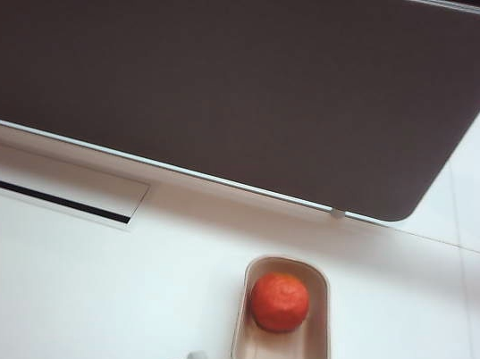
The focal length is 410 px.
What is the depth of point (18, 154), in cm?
67.8
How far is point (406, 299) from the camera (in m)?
0.565
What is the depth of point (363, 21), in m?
0.400
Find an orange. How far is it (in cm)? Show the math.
Position in the image: (279, 296)
Edges: (279, 272), (279, 331)
Size in pixels = 331 − 272 = 59 px
Real size ≈ 6.9 cm
Distance from the camera = focal length × real size / size in pixels = 410 × 6.9 / 59 = 47.9 cm
